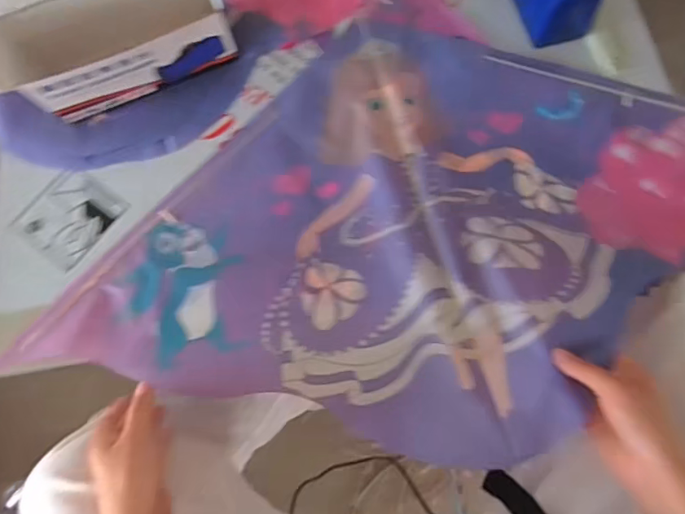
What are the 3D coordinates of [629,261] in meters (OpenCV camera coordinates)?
(0.301, 0.004, 0.504)

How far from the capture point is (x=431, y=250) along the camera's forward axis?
0.512 metres

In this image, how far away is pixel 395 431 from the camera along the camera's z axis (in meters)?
0.483

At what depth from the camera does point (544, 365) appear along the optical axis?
44.2 centimetres

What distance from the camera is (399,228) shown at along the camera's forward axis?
52.6 cm

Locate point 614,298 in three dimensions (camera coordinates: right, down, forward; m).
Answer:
(0.269, 0.040, 0.478)

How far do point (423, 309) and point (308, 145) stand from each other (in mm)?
229

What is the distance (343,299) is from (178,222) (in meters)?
0.204

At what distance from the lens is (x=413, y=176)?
0.539 m

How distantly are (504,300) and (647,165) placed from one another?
24.1 centimetres

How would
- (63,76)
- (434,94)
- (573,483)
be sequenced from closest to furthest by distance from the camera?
(573,483) < (63,76) < (434,94)

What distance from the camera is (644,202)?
1.728ft

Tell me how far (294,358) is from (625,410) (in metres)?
0.296

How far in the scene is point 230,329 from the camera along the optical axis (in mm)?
533

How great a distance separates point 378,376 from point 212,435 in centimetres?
20.8

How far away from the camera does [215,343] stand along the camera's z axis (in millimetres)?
531

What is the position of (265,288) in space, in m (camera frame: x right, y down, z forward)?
(-0.079, 0.032, 0.537)

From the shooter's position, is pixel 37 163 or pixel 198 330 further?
pixel 37 163

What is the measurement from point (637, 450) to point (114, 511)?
1.279ft

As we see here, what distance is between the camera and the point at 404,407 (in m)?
0.484

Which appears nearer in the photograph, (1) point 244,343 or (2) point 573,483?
(2) point 573,483

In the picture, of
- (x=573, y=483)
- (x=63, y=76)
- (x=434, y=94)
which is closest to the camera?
(x=573, y=483)
